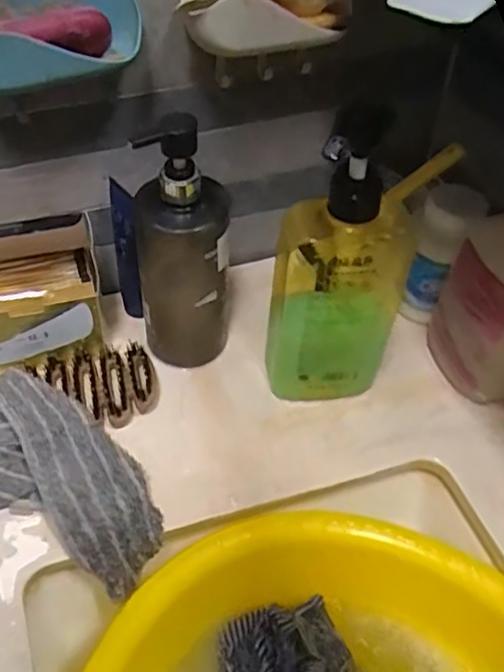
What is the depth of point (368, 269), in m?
0.392
